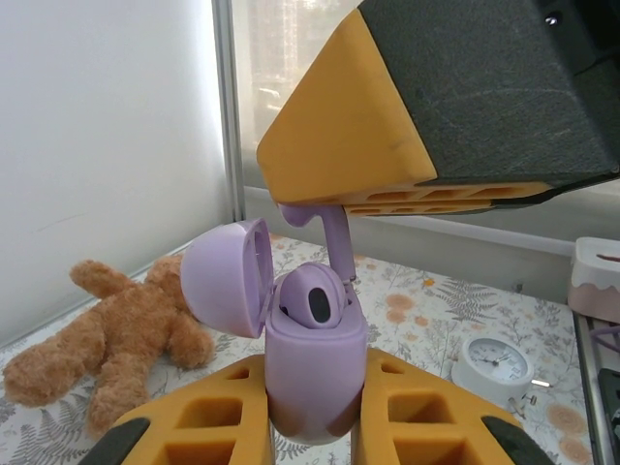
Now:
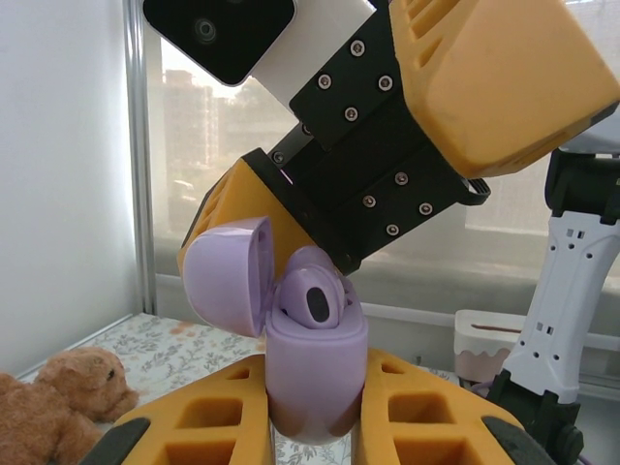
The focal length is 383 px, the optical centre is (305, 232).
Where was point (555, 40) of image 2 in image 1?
moved
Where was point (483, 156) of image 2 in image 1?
moved
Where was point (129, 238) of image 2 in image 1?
[218, 151]
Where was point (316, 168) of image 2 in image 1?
moved
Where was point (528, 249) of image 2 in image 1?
out of view
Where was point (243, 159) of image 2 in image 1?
moved
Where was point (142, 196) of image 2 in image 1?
[230, 105]
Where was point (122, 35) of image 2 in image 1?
out of view
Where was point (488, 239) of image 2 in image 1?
out of view
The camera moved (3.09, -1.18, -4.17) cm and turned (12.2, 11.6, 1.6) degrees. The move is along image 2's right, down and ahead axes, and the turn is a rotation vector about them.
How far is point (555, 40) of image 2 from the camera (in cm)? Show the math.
Same point in image 1: it moved, so can't triangulate
Depth ≈ 5.9 cm
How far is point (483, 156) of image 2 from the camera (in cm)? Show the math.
Same point in image 1: it moved, so can't triangulate
Depth ≈ 5.8 cm
